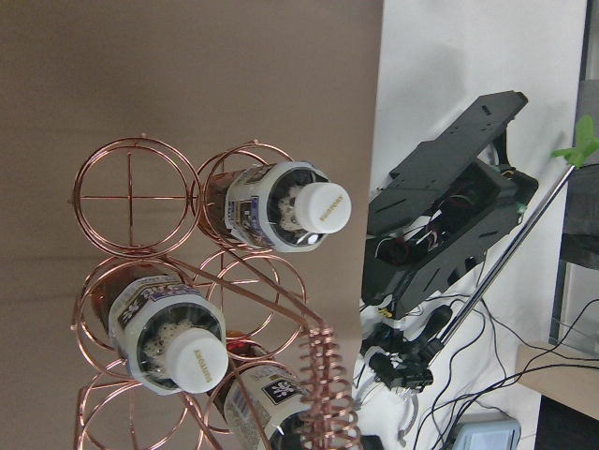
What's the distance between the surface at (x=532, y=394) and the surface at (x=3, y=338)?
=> About 1148 millimeters.
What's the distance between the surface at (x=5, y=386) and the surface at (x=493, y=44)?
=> About 997 millimeters.
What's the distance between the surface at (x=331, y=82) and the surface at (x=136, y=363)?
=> About 456 millimeters.
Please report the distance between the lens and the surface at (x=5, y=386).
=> About 455 millimeters.
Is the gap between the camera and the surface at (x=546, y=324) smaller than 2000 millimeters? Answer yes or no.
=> Yes.
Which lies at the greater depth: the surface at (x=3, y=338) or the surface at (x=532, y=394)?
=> The surface at (x=532, y=394).
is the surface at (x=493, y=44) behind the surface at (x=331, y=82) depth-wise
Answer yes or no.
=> Yes.
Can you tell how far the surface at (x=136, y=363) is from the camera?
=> About 281 millimeters.
